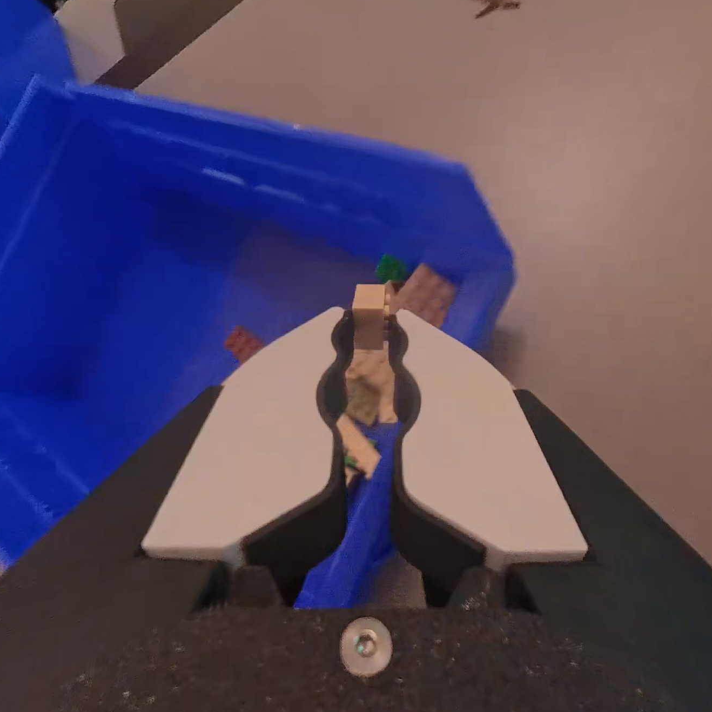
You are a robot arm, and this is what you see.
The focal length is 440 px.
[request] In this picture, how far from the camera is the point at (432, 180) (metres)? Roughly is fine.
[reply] It's 0.15 m away.
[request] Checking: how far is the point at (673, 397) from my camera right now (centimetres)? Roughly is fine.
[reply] Depth: 18 cm.
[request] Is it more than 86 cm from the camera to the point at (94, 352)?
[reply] No
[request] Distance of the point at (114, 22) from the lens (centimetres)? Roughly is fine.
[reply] Looks like 44 cm.
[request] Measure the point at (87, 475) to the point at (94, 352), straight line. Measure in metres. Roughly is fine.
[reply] Just about 0.12 m.
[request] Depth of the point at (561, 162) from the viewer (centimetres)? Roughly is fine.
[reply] Maybe 22 cm.
